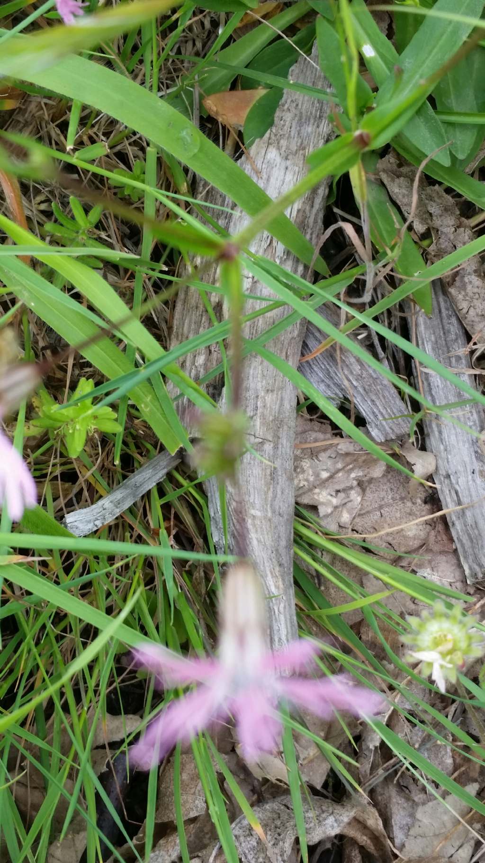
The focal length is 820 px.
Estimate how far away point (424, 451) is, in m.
0.13
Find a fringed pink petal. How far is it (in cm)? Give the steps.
Location: (330, 695)
Edge pixels: (278, 688), (382, 704)
Size in pixels = sqrt((382 - 278)^2 + (704 - 688)^2) = 105 px
Actual size: about 1.6 cm
Distance from the camera = focal length * actual size / size in pixels = 820 * 1.6 / 105 = 12.5 cm
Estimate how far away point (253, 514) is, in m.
0.12
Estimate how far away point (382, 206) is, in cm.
11.8
